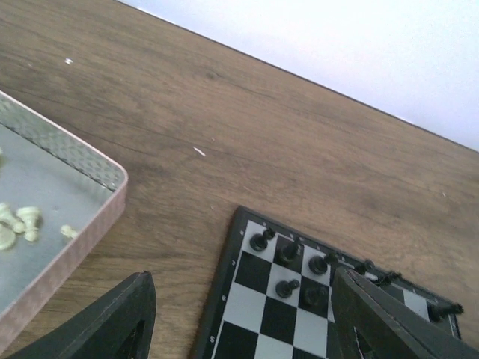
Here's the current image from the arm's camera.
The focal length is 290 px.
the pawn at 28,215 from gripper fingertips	8.0 inches
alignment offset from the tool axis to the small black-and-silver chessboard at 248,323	0.2 inches to the right, 5.2 inches down
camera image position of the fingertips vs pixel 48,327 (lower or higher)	higher
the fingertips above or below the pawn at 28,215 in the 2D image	below
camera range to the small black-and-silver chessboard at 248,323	9.3 inches
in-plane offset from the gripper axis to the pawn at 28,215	6.4 inches to the left, 1.7 inches down
